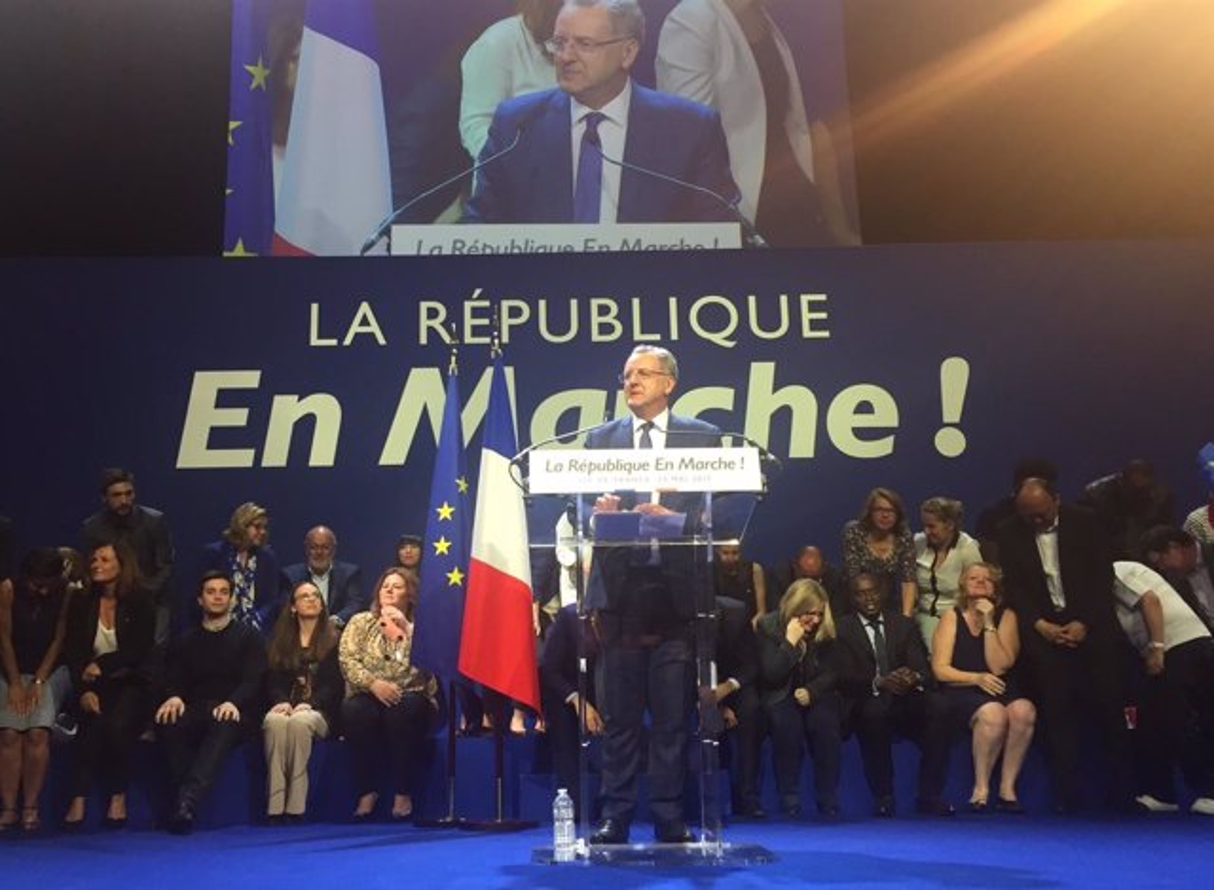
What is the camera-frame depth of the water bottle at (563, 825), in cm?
416.0
